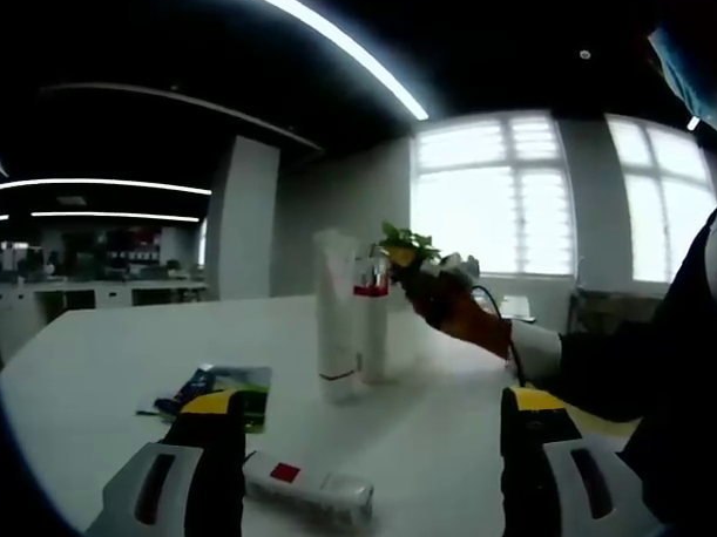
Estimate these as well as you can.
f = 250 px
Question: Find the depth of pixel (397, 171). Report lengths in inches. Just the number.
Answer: 110.3

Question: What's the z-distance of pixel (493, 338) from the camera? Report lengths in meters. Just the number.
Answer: 0.335

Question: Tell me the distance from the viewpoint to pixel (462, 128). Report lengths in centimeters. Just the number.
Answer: 234.9

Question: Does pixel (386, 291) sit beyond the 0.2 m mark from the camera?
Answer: Yes

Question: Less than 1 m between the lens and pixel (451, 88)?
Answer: No

